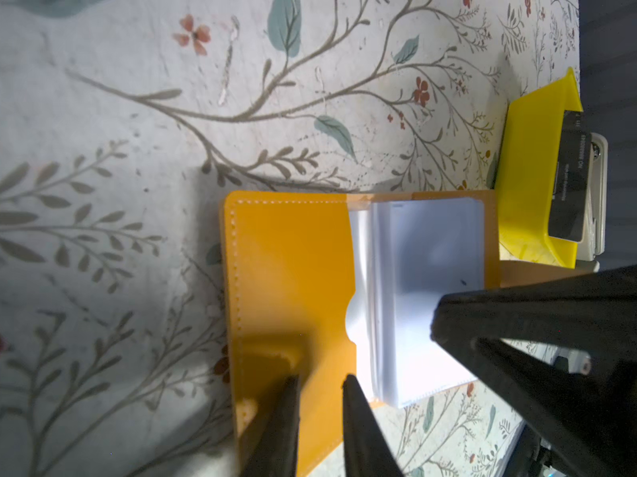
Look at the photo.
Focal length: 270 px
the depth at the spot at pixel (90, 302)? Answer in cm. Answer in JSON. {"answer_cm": 7.2}
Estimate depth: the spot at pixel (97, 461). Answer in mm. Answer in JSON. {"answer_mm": 74}
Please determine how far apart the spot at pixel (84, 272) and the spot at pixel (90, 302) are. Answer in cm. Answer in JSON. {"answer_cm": 0.8}
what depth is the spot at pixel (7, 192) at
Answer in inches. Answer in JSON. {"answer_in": 2.5}
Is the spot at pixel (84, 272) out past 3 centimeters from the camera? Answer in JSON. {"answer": true}
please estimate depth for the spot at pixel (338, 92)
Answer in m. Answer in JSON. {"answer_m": 0.120}
